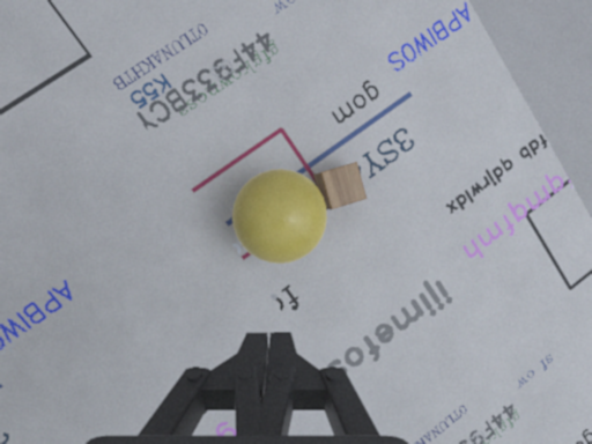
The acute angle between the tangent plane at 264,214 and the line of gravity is 66°.
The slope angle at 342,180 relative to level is 0°.
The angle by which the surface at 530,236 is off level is 0°.
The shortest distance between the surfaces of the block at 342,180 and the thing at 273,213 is 0.5 cm.
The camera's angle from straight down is 10°.
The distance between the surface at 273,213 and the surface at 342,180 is 6.9 cm.
